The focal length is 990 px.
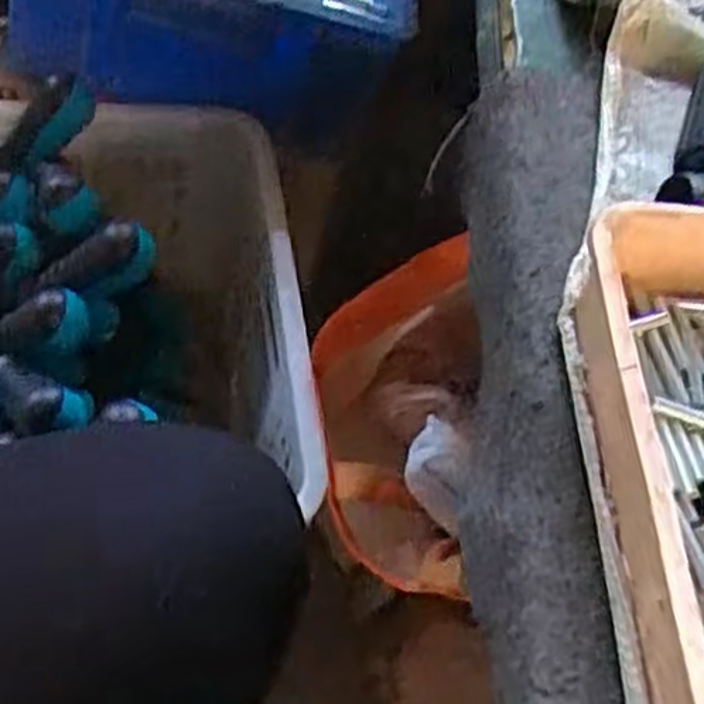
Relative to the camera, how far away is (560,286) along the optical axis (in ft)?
1.20

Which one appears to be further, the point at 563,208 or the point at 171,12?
the point at 171,12

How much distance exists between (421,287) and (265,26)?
9.36 inches

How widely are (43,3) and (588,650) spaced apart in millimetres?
618

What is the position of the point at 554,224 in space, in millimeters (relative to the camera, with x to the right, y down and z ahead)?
(79, -50, 387)

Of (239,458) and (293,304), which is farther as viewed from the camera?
(293,304)

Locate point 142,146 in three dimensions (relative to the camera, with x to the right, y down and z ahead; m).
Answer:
(-0.170, -0.167, 0.786)

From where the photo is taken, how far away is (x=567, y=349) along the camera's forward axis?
0.35 meters

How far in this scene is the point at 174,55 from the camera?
741mm

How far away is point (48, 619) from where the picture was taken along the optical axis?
526 millimetres

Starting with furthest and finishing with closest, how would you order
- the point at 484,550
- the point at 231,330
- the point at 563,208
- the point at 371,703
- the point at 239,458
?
the point at 231,330 → the point at 371,703 → the point at 239,458 → the point at 563,208 → the point at 484,550

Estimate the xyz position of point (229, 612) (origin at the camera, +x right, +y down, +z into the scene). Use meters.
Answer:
(-0.067, 0.142, 0.544)

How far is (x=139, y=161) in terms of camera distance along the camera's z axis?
2.627 ft

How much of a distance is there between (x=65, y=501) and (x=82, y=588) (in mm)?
54

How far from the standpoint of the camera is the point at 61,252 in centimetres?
65.6

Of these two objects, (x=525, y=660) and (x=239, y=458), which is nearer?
(x=525, y=660)

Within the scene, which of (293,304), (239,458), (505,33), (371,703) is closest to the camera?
(505,33)

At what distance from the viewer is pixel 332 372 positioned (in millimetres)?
684

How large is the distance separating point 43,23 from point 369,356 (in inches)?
14.05

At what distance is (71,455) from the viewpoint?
19.47 inches

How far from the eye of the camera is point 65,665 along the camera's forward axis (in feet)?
1.75

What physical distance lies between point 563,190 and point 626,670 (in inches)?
7.44

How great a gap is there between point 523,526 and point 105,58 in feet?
1.86
